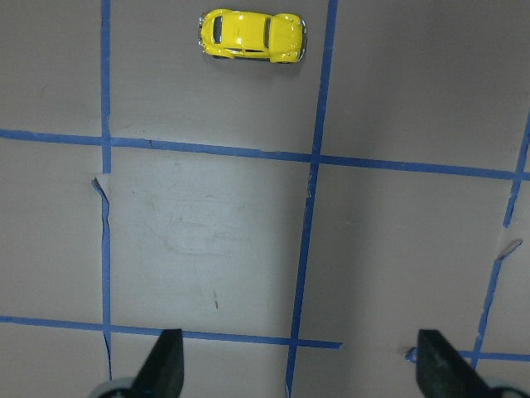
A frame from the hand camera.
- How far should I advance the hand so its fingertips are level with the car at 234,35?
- ~0.250 meters
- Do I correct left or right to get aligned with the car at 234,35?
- Left
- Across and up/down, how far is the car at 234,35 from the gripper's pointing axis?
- Left 0.047 meters, up 0.197 meters
